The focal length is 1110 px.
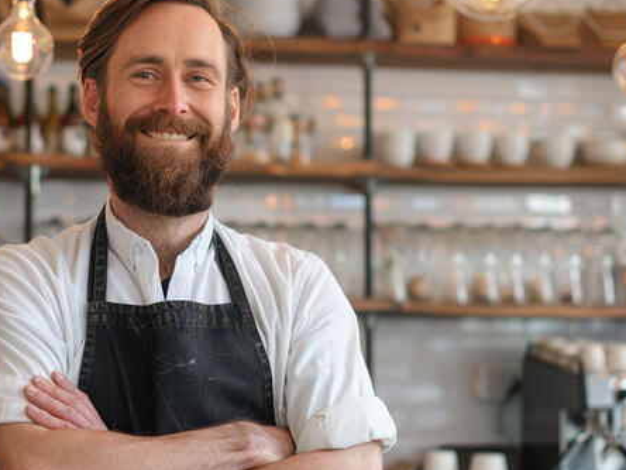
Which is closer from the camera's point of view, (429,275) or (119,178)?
(119,178)

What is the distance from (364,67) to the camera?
3.96 meters

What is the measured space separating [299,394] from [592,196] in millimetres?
2776

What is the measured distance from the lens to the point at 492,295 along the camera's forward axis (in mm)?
3928

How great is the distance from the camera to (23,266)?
5.70 ft

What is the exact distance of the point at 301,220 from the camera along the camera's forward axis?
4.09 meters

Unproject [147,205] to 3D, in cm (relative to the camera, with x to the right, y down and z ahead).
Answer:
(-26, -5, 177)

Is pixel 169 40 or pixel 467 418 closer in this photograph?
pixel 169 40

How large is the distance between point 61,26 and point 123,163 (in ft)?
7.29

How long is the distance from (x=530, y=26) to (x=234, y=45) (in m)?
2.38

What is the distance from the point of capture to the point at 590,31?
4.12m

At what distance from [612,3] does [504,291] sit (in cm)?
123

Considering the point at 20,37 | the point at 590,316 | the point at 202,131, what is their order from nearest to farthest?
the point at 202,131, the point at 20,37, the point at 590,316

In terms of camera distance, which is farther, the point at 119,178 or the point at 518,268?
the point at 518,268

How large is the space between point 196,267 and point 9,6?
227 centimetres

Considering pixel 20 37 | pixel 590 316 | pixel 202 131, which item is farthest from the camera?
pixel 590 316

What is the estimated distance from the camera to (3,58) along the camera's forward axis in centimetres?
242

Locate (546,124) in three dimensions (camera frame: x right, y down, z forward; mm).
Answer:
(891, -420, 4264)

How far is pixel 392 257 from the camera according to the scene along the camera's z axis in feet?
12.9

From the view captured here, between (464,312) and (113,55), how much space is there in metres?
2.26

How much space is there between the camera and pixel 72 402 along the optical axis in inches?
65.0

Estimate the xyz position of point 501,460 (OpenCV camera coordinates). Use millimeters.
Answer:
(585, 701, 3446)

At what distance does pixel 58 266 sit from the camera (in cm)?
178
